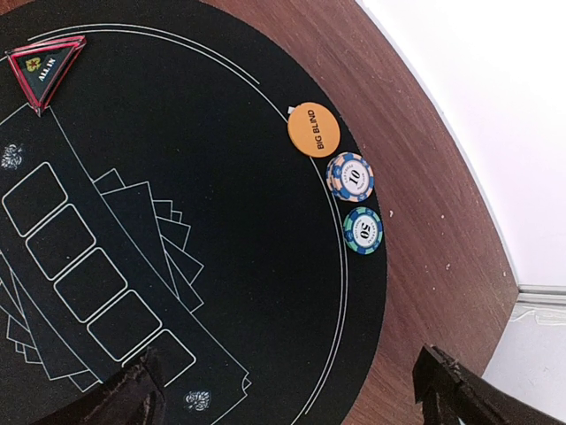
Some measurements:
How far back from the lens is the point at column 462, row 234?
32.9 cm
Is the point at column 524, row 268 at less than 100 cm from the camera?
Yes
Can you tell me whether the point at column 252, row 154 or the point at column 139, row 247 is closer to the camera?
The point at column 139, row 247
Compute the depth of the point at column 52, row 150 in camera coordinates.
15.9 cm
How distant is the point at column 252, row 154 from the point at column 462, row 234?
27.5 cm
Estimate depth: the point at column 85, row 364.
15.4 cm
